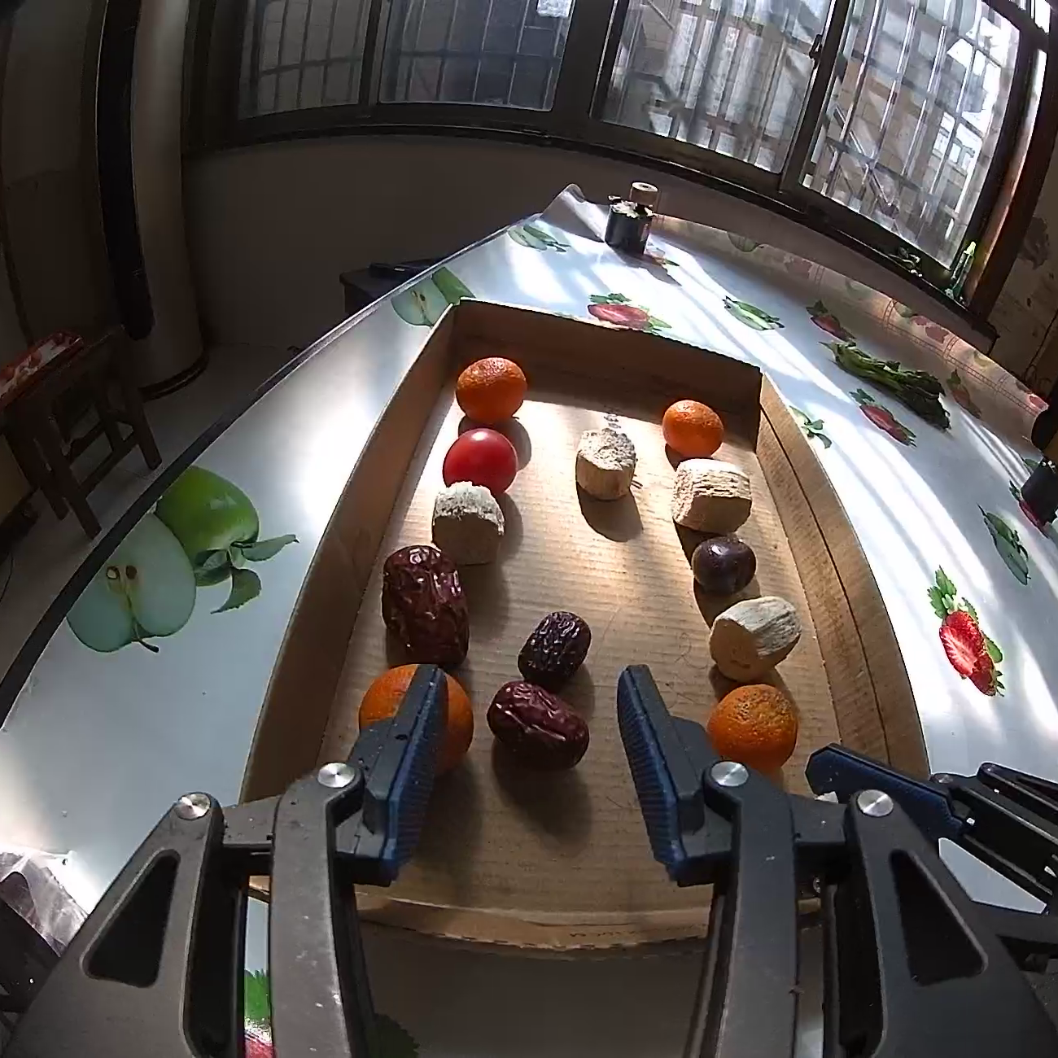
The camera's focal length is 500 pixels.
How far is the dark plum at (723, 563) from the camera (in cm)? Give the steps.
Real size ≈ 2.3 cm
Opposite edges: (723, 536), (723, 593)
Size in the image = 593 − 536 = 57 px
Distance from the camera = focal length × real size / size in the image = 500 × 2.3 / 57 = 20.2 cm
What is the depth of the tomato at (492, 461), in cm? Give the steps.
Real size ≈ 2.9 cm
Opposite edges: (447, 452), (517, 466)
Size in the image = √((517 − 447)² + (466 − 452)²) = 71 px
Distance from the camera = focal length × real size / size in the image = 500 × 2.9 / 71 = 20.4 cm
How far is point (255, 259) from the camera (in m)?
1.331
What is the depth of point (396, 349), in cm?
27.0
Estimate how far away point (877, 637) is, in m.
0.164
